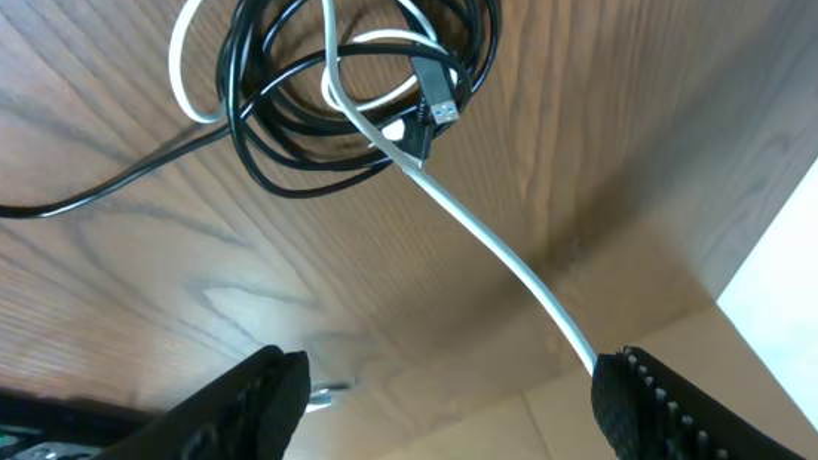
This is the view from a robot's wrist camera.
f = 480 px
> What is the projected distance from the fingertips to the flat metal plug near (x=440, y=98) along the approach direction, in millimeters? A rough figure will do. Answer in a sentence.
The gripper's remaining advance to be level with the flat metal plug near (x=440, y=98) is 160 mm.
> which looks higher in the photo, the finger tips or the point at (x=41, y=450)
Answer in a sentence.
The finger tips are higher in the photo.
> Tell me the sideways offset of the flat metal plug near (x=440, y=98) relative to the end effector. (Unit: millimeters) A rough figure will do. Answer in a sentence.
I need to move sideways to line up with the flat metal plug near (x=440, y=98), and the move is 6 mm left.
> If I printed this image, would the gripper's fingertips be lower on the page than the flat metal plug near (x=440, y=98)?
Yes.
